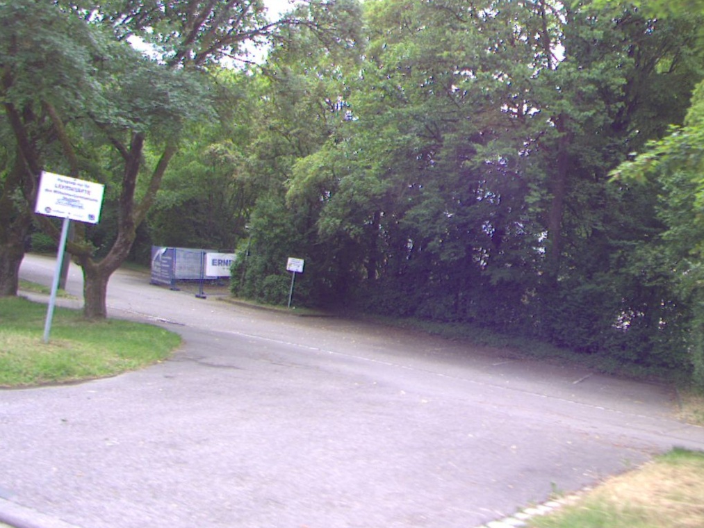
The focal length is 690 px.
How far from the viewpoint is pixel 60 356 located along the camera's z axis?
8782mm

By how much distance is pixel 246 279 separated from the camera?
106ft

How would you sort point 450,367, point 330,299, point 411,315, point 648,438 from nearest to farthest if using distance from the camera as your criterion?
point 648,438
point 450,367
point 411,315
point 330,299

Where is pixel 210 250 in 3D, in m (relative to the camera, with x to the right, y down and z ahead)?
(-7.51, -0.67, 39.82)

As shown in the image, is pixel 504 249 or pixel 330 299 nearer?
pixel 504 249

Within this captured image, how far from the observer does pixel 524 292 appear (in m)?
23.7

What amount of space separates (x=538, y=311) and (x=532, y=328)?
3.23ft

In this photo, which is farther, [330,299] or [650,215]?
[330,299]

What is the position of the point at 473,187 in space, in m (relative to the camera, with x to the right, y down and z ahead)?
(4.92, -3.00, 27.45)

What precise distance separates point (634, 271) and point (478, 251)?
24.3ft

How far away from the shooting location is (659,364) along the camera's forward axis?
19.1m

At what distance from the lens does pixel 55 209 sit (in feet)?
31.2

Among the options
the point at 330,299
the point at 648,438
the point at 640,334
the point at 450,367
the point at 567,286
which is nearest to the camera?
the point at 648,438

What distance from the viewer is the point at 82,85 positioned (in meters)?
9.86

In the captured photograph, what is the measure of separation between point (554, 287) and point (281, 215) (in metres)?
12.4

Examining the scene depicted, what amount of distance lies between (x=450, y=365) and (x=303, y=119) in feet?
52.7

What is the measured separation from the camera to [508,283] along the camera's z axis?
24.1m

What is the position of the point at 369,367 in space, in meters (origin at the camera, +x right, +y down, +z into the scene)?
(0.37, 2.01, 13.97)

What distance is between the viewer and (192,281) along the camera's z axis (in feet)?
129

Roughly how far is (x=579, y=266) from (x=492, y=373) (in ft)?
25.9

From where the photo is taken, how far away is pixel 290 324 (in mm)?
24074

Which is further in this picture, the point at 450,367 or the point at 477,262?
the point at 477,262

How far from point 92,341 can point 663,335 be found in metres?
15.6
